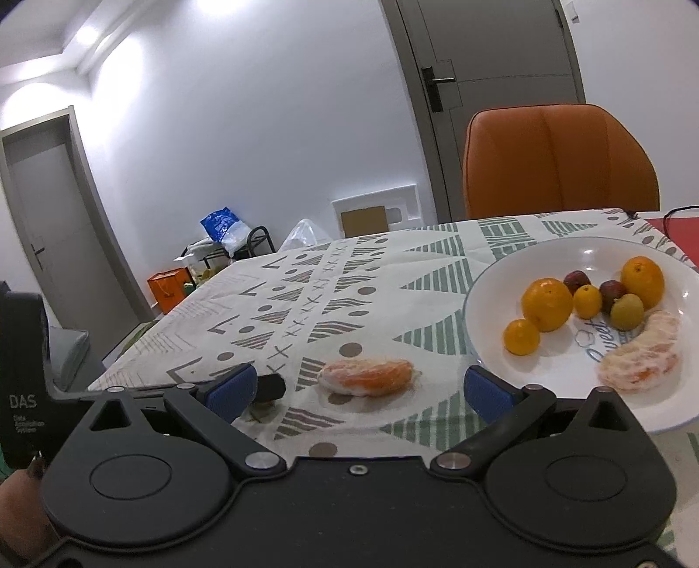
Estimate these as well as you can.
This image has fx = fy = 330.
Question: Of the two, the spot at pixel (451, 116) and the spot at pixel (405, 388), which is closest to the camera?
Answer: the spot at pixel (405, 388)

Question: Depth of the spot at pixel (391, 104) minus depth of the spot at pixel (270, 432)?
Answer: roughly 1.20 m

Question: Estimate the distance from the camera to the spot at pixel (293, 164).
Answer: roughly 1.69 m

Question: Distance of the spot at pixel (330, 203) from camera < 0.9 m?
Answer: no

Question: I'd like the distance from the camera to the spot at pixel (518, 52).
Answer: roughly 1.10 m

